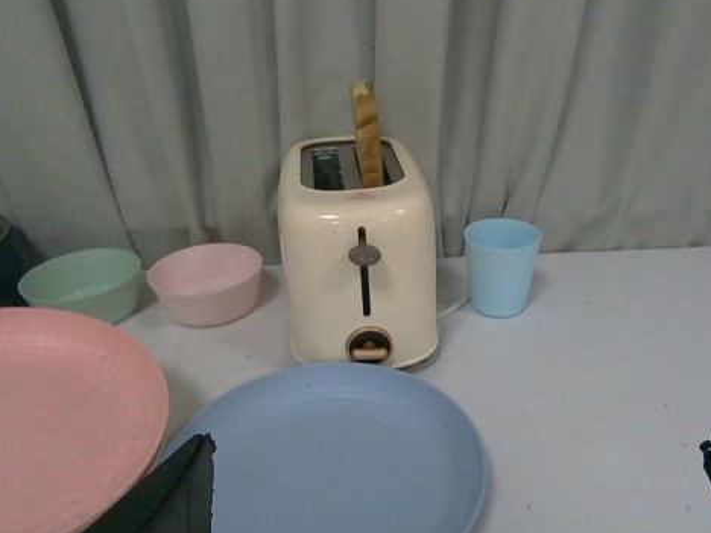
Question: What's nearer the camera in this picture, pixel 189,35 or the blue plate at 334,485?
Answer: Should be the blue plate at 334,485.

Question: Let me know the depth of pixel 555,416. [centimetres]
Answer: Estimated at 47.8 centimetres.

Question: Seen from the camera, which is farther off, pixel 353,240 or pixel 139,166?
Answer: Pixel 139,166, by depth.

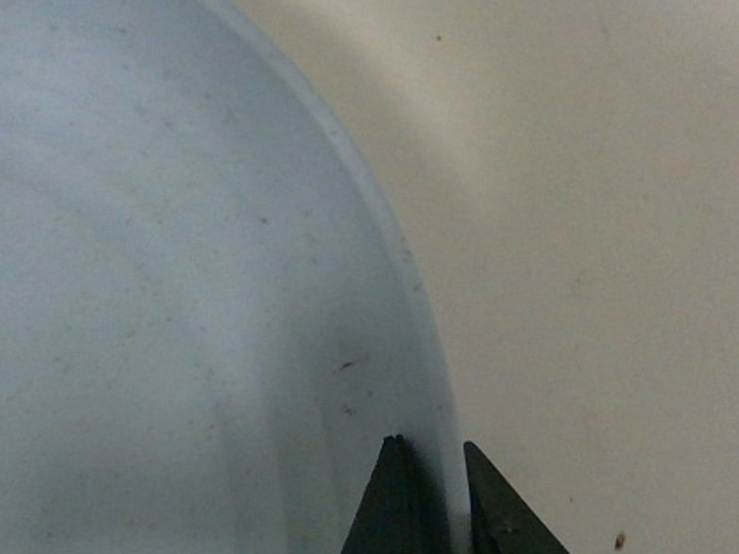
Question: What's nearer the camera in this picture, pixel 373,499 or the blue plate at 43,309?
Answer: Should be pixel 373,499.

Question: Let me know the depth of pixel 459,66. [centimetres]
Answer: Estimated at 13.4 centimetres.

